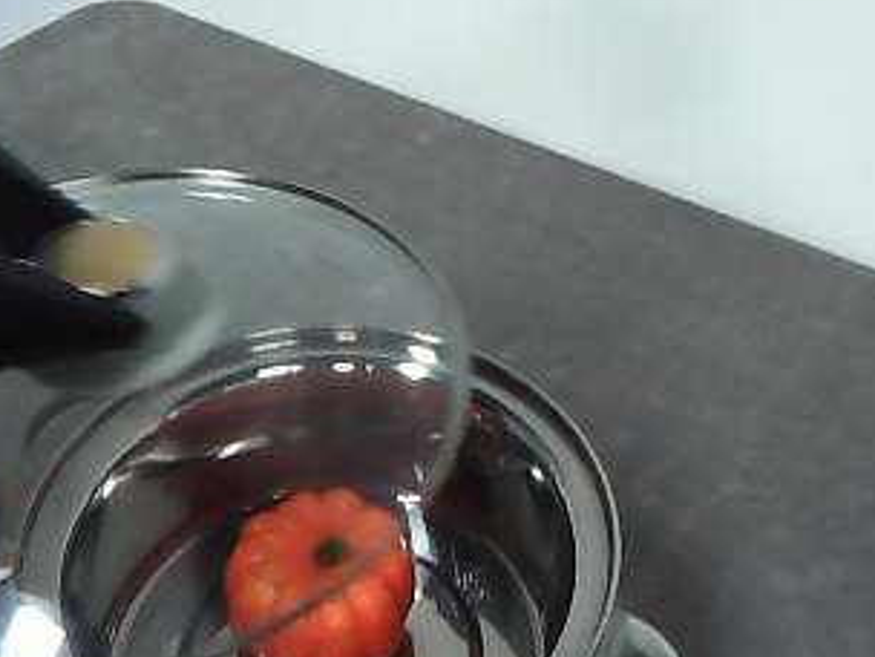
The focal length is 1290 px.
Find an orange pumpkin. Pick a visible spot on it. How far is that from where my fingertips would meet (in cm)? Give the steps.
Where the fingertips would meet: pixel (456, 476), depth ≈ 13.4 cm
Orange pumpkin: pixel (303, 546), depth ≈ 54.3 cm
Ahead = object depth − fingertip depth = 54.3 − 13.4 = 40.9 cm
Right of the fingertips ≈ -6.4 cm
Down from the fingertips ≈ 10.8 cm
Distance = √(ahead² + right² + down²) = √(40.9² + (-6.4)² + 10.8²) = 42.8 cm
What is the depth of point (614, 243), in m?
0.880
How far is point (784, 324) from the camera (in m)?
0.817
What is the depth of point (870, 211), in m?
0.851
